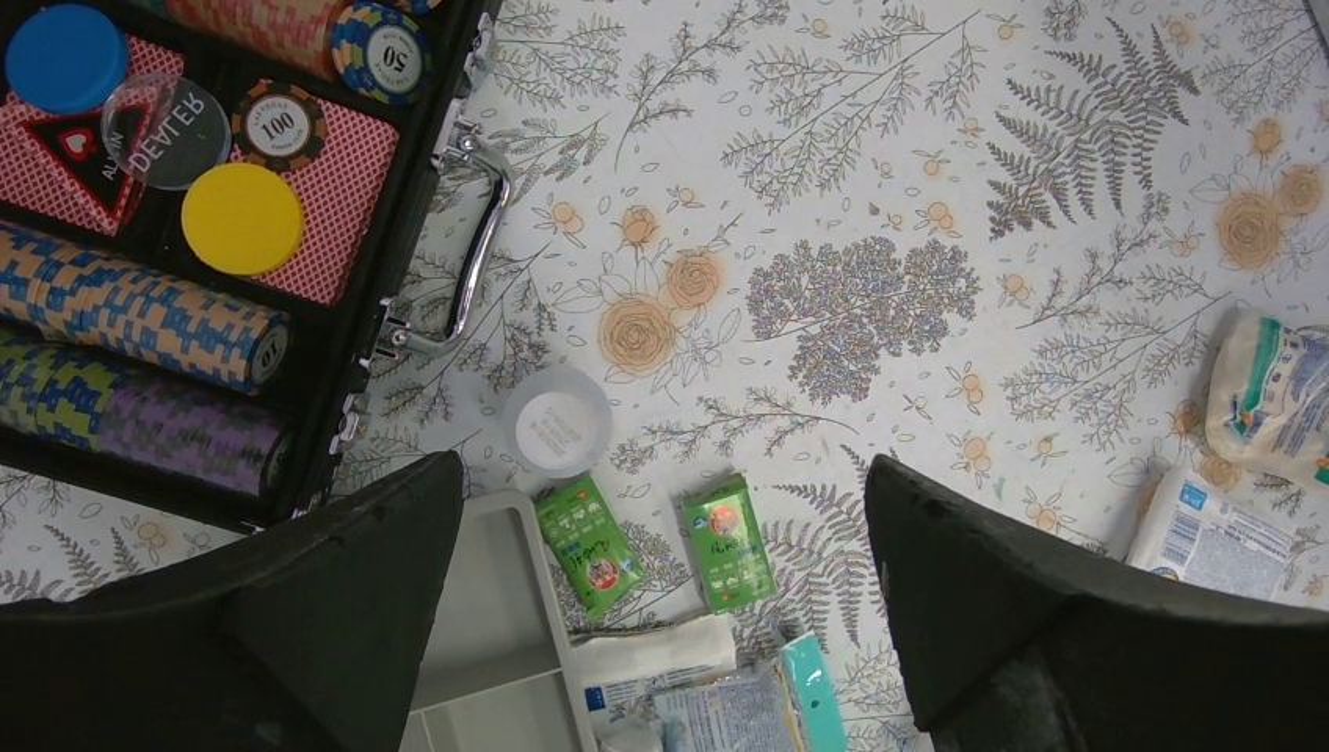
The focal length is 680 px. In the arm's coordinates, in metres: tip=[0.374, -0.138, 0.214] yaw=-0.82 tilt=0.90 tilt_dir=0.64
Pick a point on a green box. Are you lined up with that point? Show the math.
Green box: pixel (735, 575)
Where the gripper would land if it went straight down: (612, 428)
Error right in the picture ≈ 0.062 m
Error up in the picture ≈ -0.074 m
Picture right, in the arm's axes = (cos(yaw), sin(yaw)) = (cos(-0.82), sin(-0.82)) = (0.682, -0.731)
Picture up, in the arm's axes = (-sin(yaw), cos(yaw)) = (0.731, 0.682)
Move = error right * picture right + error up * picture up = 0.062 * (0.682, -0.731) + (-0.074) * (0.731, 0.682) = (-0.012, -0.096) m
Goal = tip + move = (0.374, -0.138) + (-0.012, -0.096) = (0.362, -0.234) m
Distance to move = sqrt((-0.012)^2 + (-0.096)^2) = 0.097 m
Lined up (within 0.02 m)? 0.097 >= 0.02, so no
